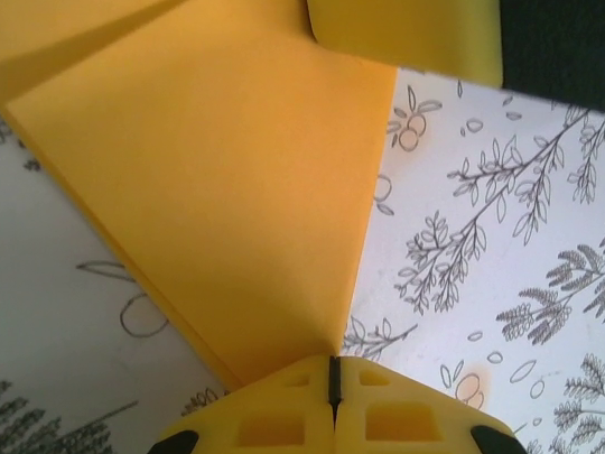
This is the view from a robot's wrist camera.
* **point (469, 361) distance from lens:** 0.116 m
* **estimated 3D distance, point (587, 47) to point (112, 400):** 0.087 m
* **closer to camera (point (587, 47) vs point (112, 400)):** point (587, 47)
